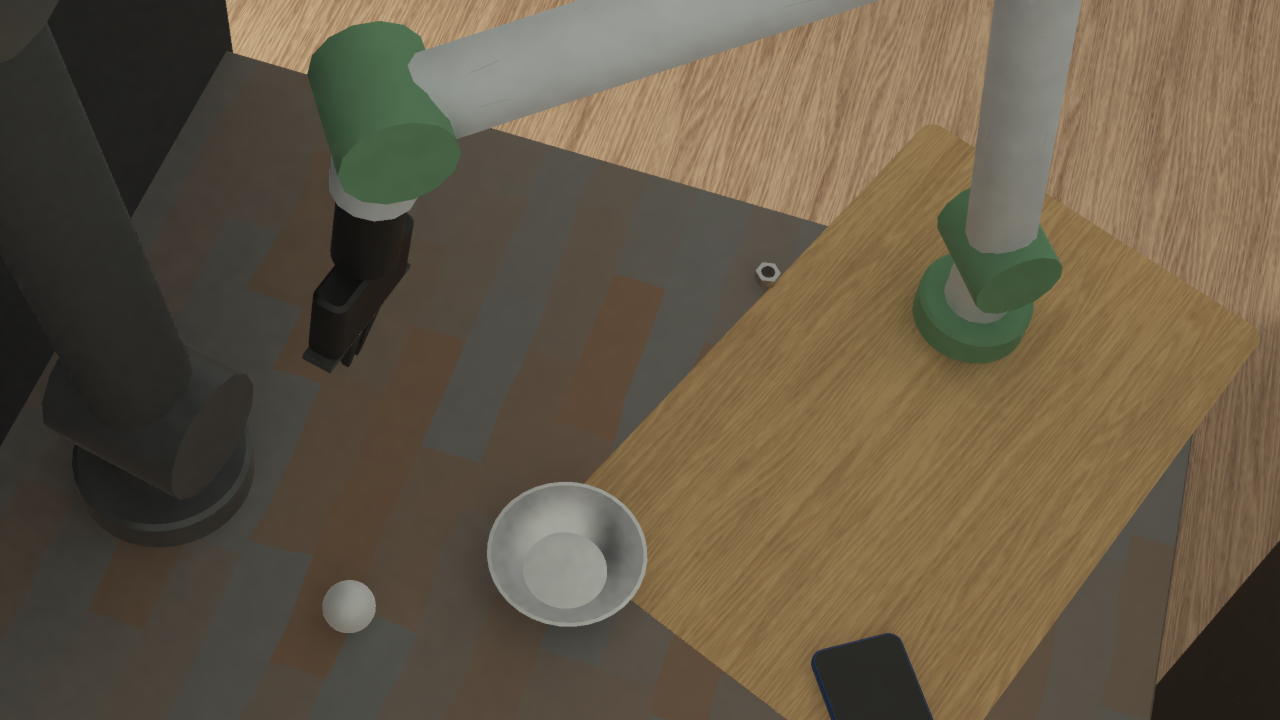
- camera depth of the nut at column 770, row 270: 1.60 m
- camera depth of the bowl at column 567, row 554: 1.44 m
- camera depth of the ball at column 349, row 606: 1.36 m
- camera depth of pixel column 912, row 445: 1.53 m
- camera depth of pixel column 201, row 480: 1.37 m
- camera depth of pixel column 579, row 573: 1.43 m
